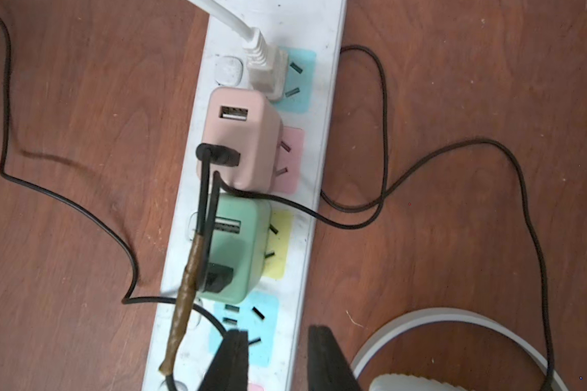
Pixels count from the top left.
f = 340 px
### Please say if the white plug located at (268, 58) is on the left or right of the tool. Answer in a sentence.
The lateral correction needed for the white plug located at (268, 58) is to the left.

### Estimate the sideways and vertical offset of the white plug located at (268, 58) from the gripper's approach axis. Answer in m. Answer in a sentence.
To line the gripper up with the white plug located at (268, 58) in its own frame, it should move 0.010 m to the left and 0.053 m up.

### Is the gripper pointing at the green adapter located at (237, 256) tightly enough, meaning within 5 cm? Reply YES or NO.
YES

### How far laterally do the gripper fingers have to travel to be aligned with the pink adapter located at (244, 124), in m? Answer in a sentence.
Seen from the wrist camera, the pink adapter located at (244, 124) is offset from the fingertips by 0.019 m to the left.

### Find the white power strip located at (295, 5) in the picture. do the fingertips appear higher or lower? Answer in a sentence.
In the picture, the fingertips appear lower than the white power strip located at (295, 5).

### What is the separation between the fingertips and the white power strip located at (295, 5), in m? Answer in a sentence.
The separation between the fingertips and the white power strip located at (295, 5) measures 0.164 m.

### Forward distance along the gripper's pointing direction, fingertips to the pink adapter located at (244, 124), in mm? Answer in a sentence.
Moving straight along its axis, the tool tip reaches the level of the pink adapter located at (244, 124) after 71 mm.

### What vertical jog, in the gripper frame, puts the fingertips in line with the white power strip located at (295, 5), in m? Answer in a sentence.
The TCP, moving up or down in the end effector's frame to center on the white power strip located at (295, 5), needs to go 0.073 m up.

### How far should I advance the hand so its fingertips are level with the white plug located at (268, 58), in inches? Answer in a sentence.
The forward distance from the fingertips along the approach axis to the white plug located at (268, 58) is 4.2 in.

